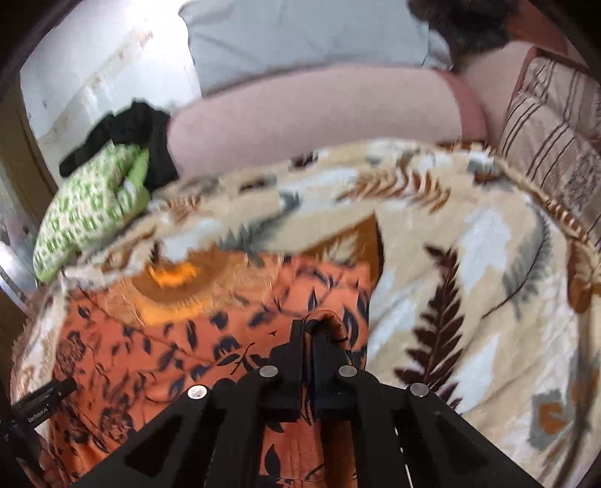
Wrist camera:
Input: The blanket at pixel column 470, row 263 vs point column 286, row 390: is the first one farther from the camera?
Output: yes
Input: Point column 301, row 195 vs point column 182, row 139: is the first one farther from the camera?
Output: no
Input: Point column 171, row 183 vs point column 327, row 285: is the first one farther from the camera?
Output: yes
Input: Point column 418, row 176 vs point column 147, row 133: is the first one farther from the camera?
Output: no
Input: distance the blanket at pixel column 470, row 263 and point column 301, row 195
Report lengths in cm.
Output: Estimated: 25.2 centimeters.
